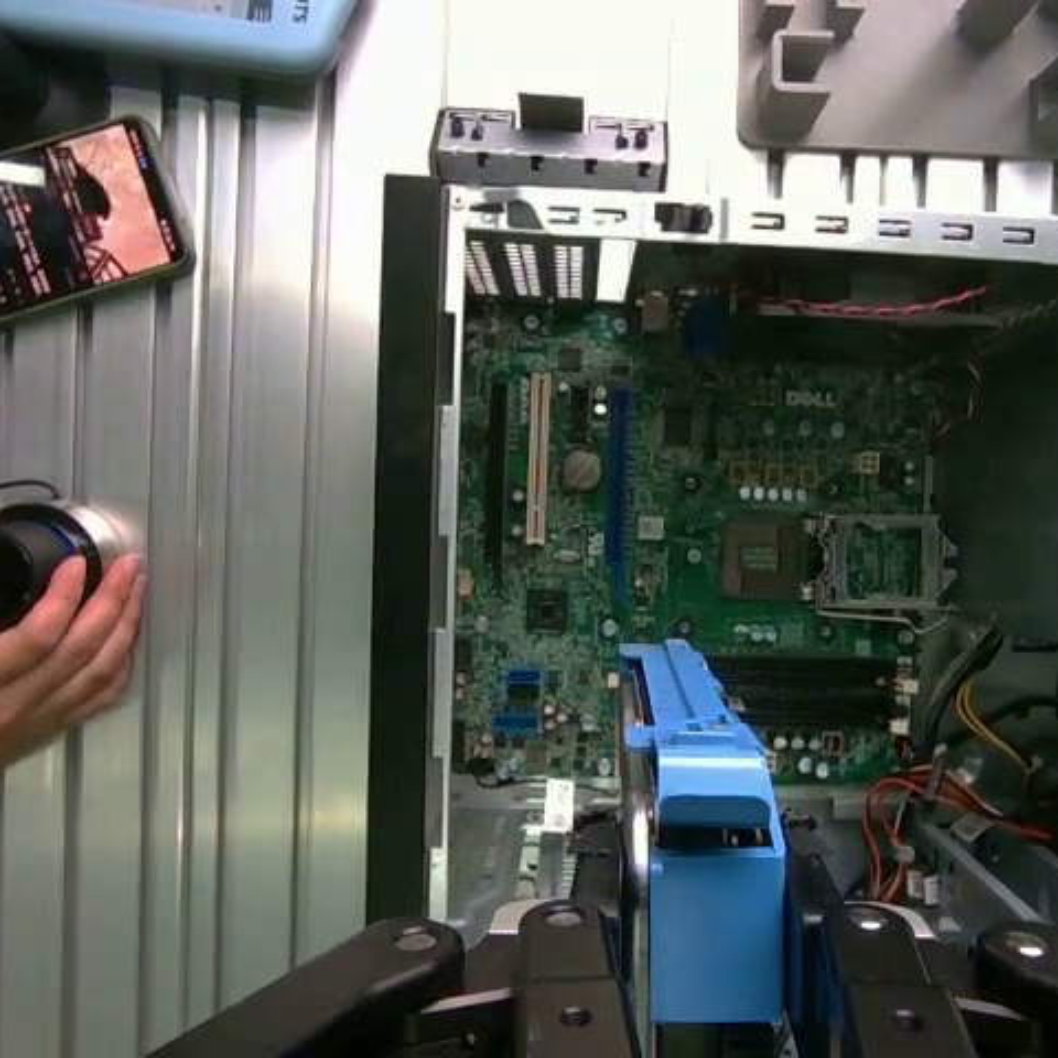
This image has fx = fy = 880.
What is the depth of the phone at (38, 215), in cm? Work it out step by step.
True span ≈ 8.0 cm
Opposite edges: (18, 146), (63, 301)
Span in pixels = √((63 - 18)² + (301 - 146)²) = 161 px
Depth = focal length × true span / span in pixels = 880 × 8.0 / 161 = 43.7 cm
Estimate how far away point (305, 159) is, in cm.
45.5
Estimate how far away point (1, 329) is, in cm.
45.1
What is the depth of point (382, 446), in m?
0.29
